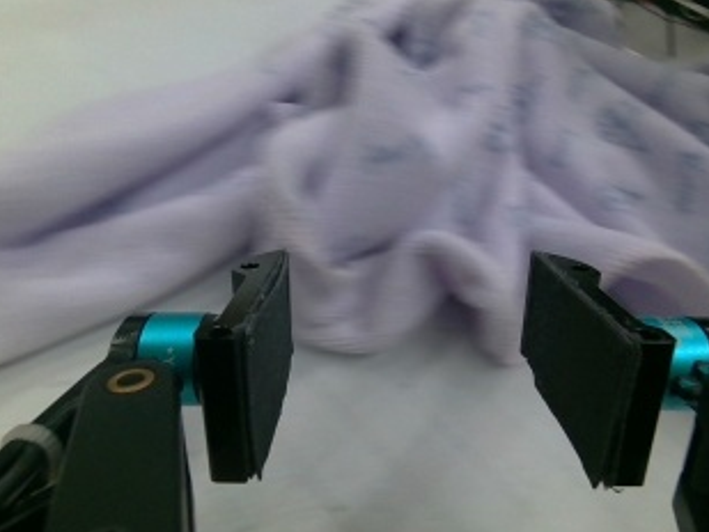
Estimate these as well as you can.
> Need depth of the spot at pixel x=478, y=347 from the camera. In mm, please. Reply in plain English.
The range from the camera to the spot at pixel x=478, y=347 is 169mm.
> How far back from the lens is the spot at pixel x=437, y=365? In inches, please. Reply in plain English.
From where the picture was taken, the spot at pixel x=437, y=365 is about 6.3in away.
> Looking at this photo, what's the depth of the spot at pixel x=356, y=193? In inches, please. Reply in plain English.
The range from the camera to the spot at pixel x=356, y=193 is 5.3in.
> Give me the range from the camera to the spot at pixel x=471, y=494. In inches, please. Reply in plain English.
The estimated depth of the spot at pixel x=471, y=494 from the camera is 5.4in.
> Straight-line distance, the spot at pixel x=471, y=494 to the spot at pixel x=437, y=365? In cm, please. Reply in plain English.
distance from the spot at pixel x=471, y=494 to the spot at pixel x=437, y=365 is roughly 4.0cm
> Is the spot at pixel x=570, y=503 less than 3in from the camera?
no
